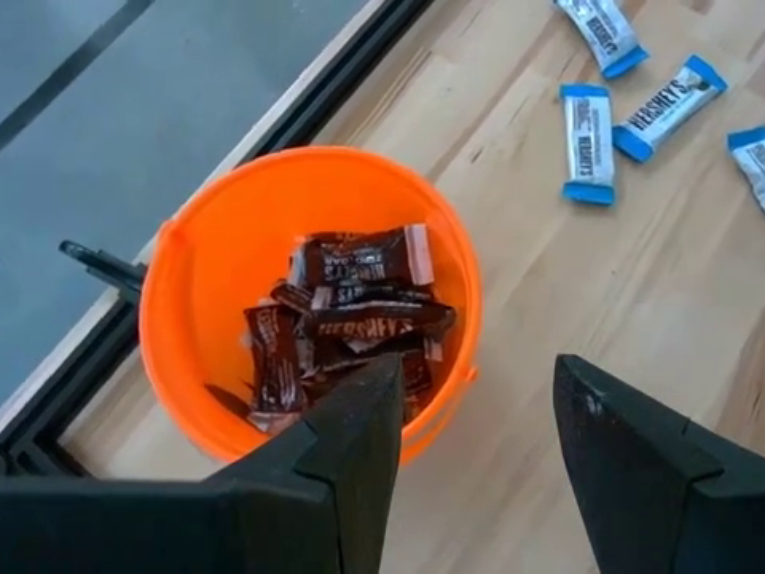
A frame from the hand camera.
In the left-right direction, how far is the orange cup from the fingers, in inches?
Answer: left 3 inches
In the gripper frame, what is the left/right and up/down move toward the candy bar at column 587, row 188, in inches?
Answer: right 4 inches, up 0 inches
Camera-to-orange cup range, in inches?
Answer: approximately 10 inches
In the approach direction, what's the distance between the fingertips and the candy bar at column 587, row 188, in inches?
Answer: approximately 10 inches
